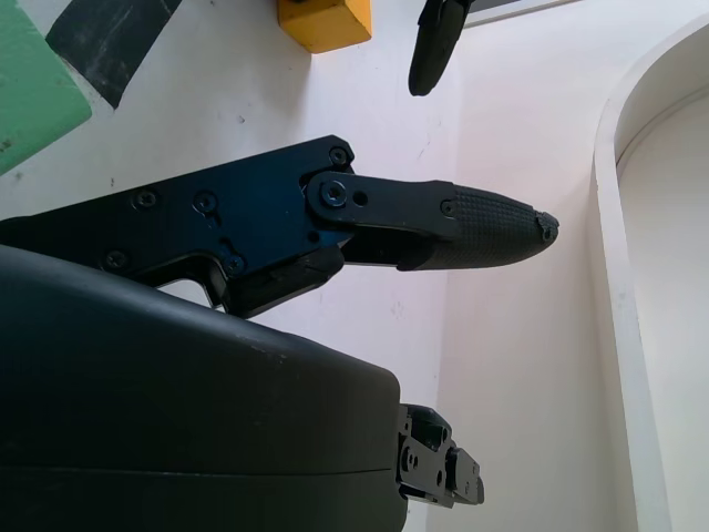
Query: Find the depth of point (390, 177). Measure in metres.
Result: 0.430 metres from the camera.
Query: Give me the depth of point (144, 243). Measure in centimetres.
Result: It's about 7.6 centimetres away.
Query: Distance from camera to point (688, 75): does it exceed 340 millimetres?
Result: yep
